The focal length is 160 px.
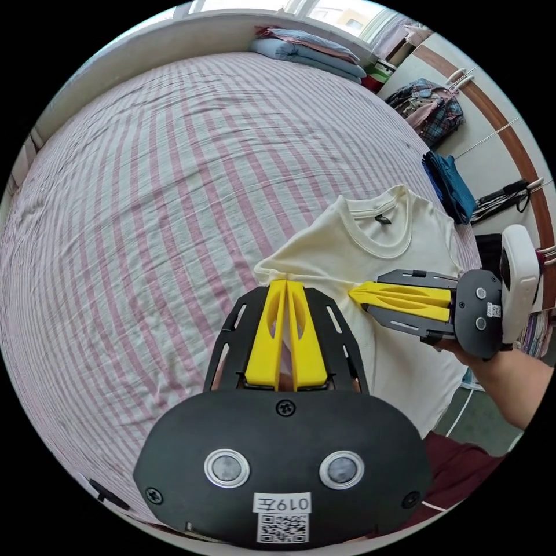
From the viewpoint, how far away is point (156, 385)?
14.4cm

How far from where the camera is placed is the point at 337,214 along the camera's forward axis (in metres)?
0.200

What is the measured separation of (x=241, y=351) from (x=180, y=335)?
13.8 centimetres

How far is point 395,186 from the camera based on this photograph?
263mm

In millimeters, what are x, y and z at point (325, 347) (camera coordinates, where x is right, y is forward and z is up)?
(22, 74, -32)

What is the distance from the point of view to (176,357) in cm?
15.9

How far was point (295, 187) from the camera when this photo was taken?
21.4cm

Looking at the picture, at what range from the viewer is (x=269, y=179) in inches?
8.14

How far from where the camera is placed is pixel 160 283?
16.5 cm

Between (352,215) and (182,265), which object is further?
(352,215)

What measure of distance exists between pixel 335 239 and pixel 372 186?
17.8 cm

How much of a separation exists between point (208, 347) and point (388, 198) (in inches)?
15.62

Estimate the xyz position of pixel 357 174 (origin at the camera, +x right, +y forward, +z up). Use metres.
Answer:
(0.148, 0.253, 0.207)

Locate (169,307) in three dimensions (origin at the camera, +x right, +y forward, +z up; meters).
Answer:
(-0.130, 0.165, -0.031)

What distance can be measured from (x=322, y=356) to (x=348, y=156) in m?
0.362

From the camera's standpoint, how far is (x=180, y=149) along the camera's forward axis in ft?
0.592

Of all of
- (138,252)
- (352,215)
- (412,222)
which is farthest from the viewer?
(412,222)

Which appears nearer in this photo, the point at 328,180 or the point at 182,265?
the point at 182,265

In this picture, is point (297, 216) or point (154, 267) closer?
point (154, 267)

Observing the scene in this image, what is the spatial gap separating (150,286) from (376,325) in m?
0.310

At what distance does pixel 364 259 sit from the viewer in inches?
8.76

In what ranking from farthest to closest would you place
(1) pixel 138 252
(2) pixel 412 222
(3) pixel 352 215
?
(2) pixel 412 222, (3) pixel 352 215, (1) pixel 138 252

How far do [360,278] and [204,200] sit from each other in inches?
9.44
